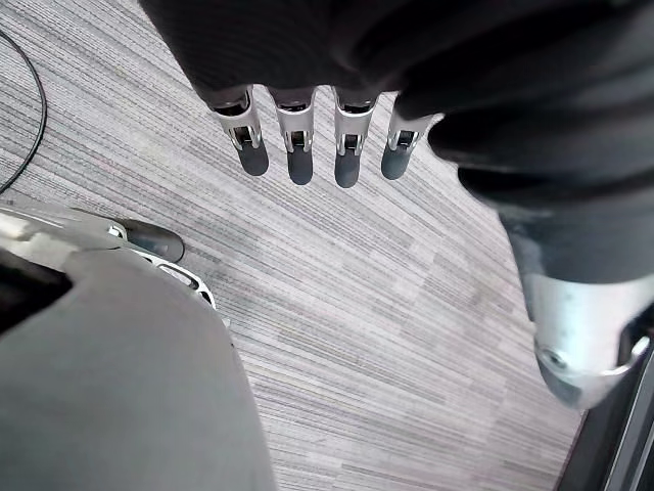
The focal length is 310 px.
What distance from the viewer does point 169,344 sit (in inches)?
4.77

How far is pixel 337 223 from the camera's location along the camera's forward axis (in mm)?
644

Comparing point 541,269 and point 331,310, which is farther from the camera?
point 331,310

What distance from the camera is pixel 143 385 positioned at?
97 millimetres

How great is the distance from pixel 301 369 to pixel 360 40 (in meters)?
0.660

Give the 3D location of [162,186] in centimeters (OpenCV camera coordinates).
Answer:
(-28.9, -11.5, 51.8)

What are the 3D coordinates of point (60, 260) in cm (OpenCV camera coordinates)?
(-13.1, 0.2, 14.7)

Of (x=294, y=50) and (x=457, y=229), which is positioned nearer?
(x=294, y=50)

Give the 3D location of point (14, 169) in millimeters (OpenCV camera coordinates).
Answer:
(-475, -128, 452)

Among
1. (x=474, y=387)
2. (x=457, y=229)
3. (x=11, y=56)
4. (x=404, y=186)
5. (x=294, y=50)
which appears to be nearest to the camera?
(x=294, y=50)

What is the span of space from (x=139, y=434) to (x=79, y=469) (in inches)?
0.65

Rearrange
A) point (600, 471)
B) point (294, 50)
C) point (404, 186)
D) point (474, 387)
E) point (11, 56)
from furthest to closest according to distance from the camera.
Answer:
1. point (600, 471)
2. point (474, 387)
3. point (404, 186)
4. point (11, 56)
5. point (294, 50)

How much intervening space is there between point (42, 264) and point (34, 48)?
1.732ft

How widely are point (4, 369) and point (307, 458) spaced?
0.730 metres

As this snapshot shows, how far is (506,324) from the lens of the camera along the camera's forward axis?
2.804 feet

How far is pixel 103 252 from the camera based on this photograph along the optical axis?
6.96 inches

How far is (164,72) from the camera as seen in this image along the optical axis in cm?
50.0

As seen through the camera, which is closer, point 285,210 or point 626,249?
point 626,249

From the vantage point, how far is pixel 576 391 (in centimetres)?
11.6

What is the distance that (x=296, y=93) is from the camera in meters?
0.110

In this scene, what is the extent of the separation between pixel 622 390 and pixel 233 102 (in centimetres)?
148.7

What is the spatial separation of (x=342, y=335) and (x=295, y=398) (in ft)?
0.536

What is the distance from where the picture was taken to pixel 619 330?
0.091m
